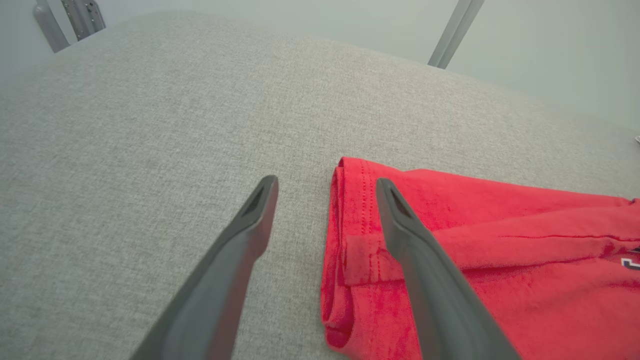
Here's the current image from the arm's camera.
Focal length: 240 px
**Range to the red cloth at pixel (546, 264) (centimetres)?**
15.2 cm

